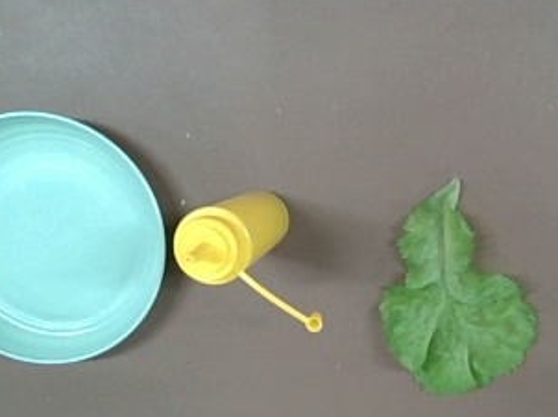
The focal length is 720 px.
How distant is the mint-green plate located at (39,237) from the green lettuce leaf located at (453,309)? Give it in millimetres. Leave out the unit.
333
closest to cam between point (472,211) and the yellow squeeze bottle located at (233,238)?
yellow squeeze bottle located at (233,238)
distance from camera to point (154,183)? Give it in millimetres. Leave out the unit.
588
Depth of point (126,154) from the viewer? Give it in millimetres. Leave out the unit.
590
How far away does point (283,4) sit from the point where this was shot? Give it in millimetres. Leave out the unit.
552
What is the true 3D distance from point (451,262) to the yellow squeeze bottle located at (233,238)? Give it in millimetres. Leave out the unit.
192
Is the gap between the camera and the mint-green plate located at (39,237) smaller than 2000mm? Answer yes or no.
yes
